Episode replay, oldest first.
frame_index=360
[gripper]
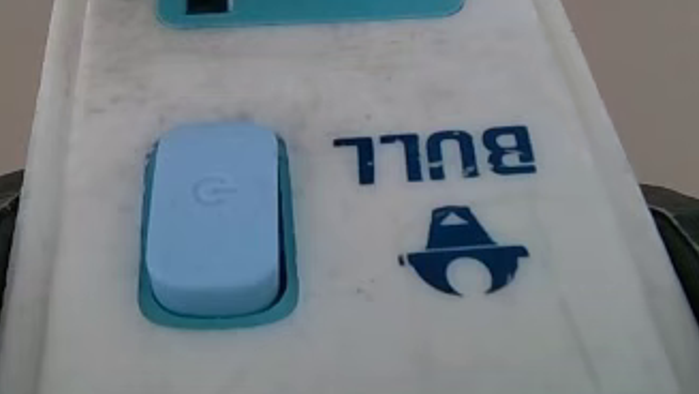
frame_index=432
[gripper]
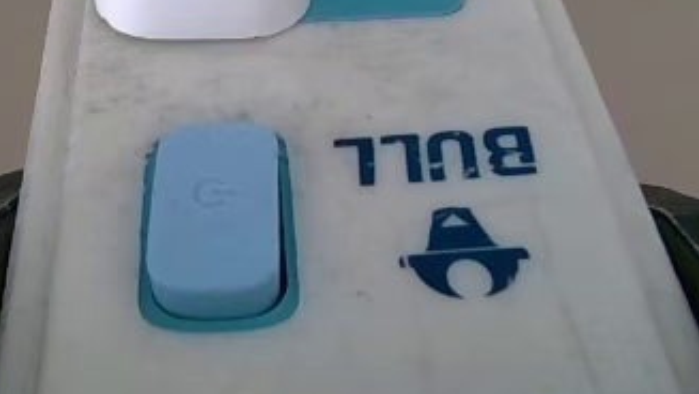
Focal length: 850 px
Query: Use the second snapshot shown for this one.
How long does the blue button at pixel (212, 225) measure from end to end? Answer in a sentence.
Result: A ruler laid along the blue button at pixel (212, 225) would read about 17 millimetres.
